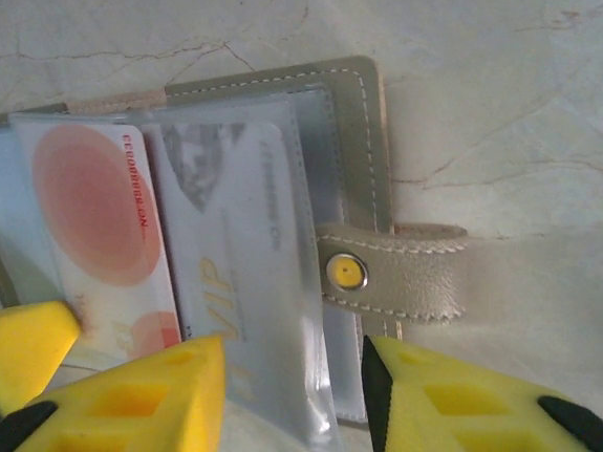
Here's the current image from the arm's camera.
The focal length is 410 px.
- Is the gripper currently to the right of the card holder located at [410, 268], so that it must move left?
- Nope.
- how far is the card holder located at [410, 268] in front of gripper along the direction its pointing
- About 14 mm.
